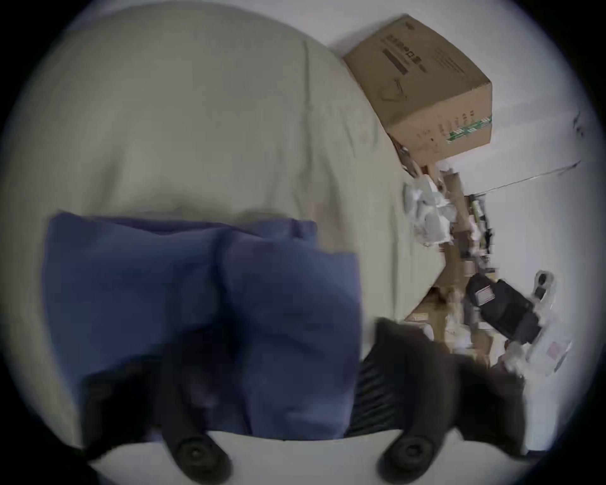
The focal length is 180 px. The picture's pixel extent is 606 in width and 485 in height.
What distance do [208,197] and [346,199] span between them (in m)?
0.18

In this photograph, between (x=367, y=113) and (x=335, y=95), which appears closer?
(x=335, y=95)

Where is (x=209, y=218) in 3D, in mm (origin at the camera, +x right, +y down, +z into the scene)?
(-71, -19, 123)

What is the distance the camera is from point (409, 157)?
0.66 m

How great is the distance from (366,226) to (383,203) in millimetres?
106

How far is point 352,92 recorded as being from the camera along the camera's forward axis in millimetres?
396

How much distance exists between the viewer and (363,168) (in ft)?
0.98

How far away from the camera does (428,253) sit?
1.801ft

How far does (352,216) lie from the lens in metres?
0.24

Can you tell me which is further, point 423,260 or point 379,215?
point 423,260

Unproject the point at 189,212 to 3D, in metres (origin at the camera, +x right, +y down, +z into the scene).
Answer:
(-0.083, -0.022, 0.114)

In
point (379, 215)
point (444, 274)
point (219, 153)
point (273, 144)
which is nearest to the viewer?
point (219, 153)

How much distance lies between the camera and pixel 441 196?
0.58 m

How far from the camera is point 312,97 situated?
0.25 m

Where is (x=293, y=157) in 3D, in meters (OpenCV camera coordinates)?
(-0.011, -0.098, 0.190)

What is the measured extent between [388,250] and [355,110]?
13.85 inches

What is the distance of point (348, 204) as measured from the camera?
0.24 m

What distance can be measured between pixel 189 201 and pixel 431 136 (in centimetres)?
88.0

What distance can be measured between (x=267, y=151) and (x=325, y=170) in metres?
0.09

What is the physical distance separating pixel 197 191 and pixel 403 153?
0.73 metres

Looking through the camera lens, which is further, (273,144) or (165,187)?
(273,144)

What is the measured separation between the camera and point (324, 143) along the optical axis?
0.23m

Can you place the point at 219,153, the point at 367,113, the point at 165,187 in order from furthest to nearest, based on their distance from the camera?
the point at 367,113 > the point at 219,153 > the point at 165,187
